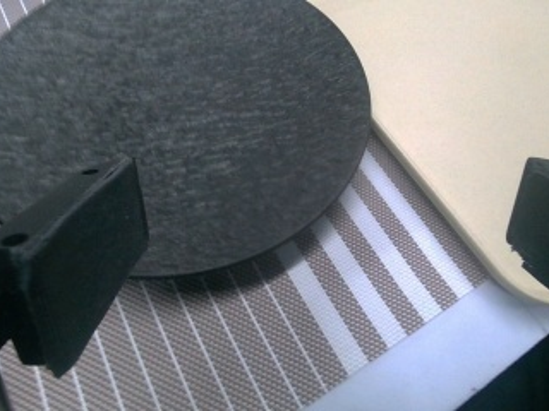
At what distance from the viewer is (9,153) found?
19.2cm

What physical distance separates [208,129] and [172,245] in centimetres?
7.3

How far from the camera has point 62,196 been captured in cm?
7.2

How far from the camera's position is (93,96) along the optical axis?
0.217 m

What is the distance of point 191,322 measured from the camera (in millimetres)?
173

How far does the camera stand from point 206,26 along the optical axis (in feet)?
0.787

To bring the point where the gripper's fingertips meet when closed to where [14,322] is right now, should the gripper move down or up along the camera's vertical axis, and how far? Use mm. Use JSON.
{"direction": "down", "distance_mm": 23}

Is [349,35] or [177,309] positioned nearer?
[177,309]

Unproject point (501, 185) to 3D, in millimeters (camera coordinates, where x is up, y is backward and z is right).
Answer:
(12, -209, 134)

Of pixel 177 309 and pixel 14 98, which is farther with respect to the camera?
pixel 14 98

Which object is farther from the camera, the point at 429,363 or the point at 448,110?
the point at 448,110

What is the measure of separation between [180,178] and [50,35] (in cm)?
12.4

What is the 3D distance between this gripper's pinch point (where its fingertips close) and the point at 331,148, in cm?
9.4

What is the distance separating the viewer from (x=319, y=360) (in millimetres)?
167

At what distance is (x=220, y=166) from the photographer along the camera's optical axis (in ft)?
0.650

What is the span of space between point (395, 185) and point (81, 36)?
0.676ft

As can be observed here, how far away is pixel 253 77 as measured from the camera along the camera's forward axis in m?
0.226

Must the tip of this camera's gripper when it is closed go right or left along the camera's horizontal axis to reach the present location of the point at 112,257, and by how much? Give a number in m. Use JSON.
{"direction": "left", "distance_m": 0.046}

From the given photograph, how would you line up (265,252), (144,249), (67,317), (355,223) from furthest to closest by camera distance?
1. (355,223)
2. (265,252)
3. (144,249)
4. (67,317)

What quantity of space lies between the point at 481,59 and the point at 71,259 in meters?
0.284

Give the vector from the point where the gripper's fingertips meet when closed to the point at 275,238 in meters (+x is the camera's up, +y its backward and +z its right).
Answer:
(-0.020, -0.061, -0.013)

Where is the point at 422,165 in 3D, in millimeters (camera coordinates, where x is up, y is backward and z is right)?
(24, -213, 87)

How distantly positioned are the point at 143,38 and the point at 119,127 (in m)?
0.066

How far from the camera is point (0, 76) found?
0.211m

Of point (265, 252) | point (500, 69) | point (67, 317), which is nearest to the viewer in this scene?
point (67, 317)

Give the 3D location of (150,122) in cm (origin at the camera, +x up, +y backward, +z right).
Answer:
(4.6, -21.2, -6.8)

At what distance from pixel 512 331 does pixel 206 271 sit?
0.494 ft
